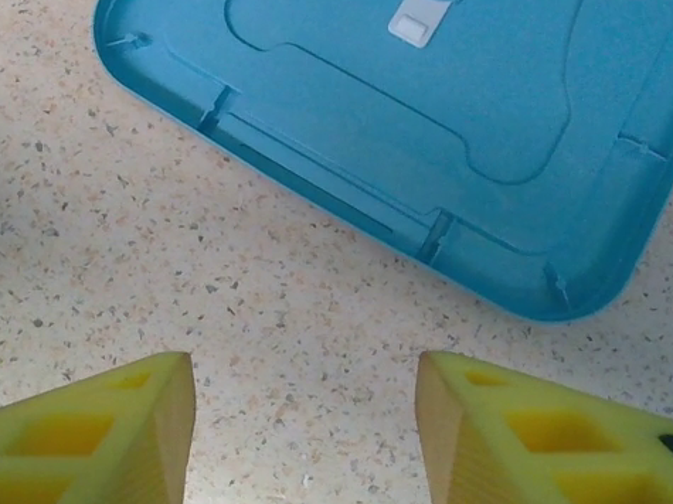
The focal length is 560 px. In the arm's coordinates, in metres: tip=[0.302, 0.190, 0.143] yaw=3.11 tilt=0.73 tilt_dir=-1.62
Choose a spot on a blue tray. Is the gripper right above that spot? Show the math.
Blue tray: pixel (451, 70)
Where the gripper would land: (298, 350)
Offset right in the image ≈ 0.067 m
Offset up in the image ≈ 0.116 m
Image right, in the arm's axes = (cos(yaw), sin(yaw)) = (cos(3.11), sin(3.11)) = (-1.000, 0.032)
Image up, in the arm's axes = (-sin(yaw), cos(yaw)) = (-0.032, -1.000)
Move = offset right × image right + offset up × image up = 0.067 × (-1.000, 0.032) + 0.116 × (-0.032, -1.000) = (-0.071, -0.114) m
Goal = tip + move = (0.302, 0.190) + (-0.071, -0.114) = (0.231, 0.076) m
Distance to move = √((-0.071)² + (-0.114)²) = 0.134 m
Lined up (within 0.02 m)? 0.134 ≥ 0.02, so no
